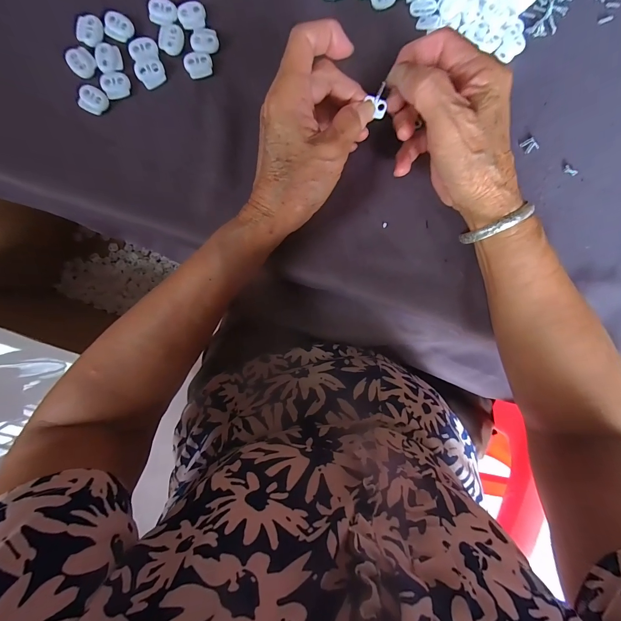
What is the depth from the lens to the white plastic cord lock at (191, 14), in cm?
25.7
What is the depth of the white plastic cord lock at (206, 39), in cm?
25.9
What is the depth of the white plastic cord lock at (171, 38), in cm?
25.8
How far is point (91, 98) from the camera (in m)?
0.26
